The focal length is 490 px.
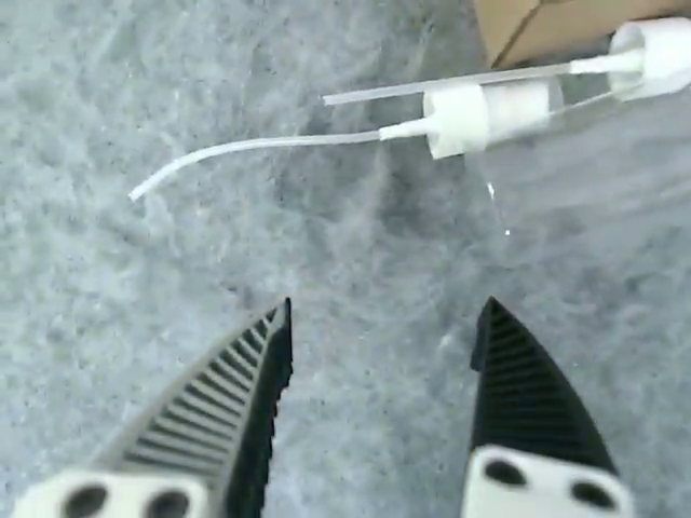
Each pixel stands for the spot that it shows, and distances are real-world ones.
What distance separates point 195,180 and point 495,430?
0.460 feet

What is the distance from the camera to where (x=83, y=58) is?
0.617ft

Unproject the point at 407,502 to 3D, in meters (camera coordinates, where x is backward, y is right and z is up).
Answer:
(-0.179, 0.023, -0.087)

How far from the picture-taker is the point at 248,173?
0.180 m

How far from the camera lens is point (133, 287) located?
0.617 ft

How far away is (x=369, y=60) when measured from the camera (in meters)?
0.174

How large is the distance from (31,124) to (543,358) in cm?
20.2

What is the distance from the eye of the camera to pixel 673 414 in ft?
0.552

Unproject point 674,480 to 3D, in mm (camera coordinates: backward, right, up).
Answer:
(-169, 115, -76)

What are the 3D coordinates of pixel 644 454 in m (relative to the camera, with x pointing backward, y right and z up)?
(-0.170, 0.104, -0.066)

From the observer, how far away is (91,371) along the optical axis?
0.192m

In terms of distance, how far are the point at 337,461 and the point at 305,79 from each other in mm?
141

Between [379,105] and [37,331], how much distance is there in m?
0.160

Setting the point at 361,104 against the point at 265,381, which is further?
the point at 361,104

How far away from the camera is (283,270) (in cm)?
18.0

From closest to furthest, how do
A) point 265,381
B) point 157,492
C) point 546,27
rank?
1. point 157,492
2. point 265,381
3. point 546,27

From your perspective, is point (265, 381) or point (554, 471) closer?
point (554, 471)

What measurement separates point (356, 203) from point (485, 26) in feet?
0.241

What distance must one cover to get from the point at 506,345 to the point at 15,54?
21.2cm

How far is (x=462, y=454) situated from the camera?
6.95 inches

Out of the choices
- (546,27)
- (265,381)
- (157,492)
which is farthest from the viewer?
(546,27)

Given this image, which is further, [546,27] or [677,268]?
[677,268]

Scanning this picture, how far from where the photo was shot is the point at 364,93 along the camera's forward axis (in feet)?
0.573
